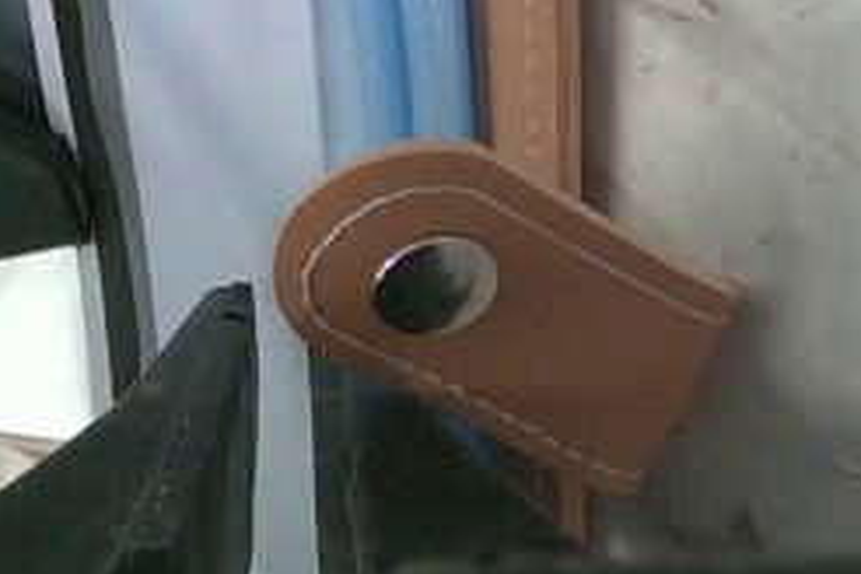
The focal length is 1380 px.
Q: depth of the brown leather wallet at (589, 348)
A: Around 12.2cm.
